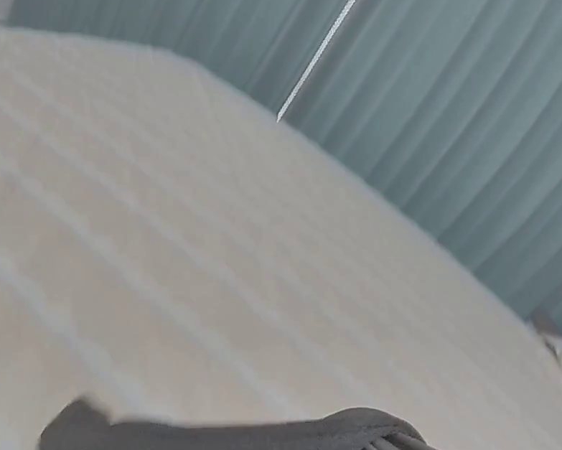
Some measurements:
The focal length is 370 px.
The depth of the surface at (331, 64) minus the depth of the surface at (204, 305) comes out to 110.9 centimetres.
Checking the surface at (204, 317) against the surface at (10, 64), the farther from the camera turns out to be the surface at (10, 64).
The depth of the surface at (459, 115) minus the depth of the surface at (54, 266) comes out to 113.2 centimetres.
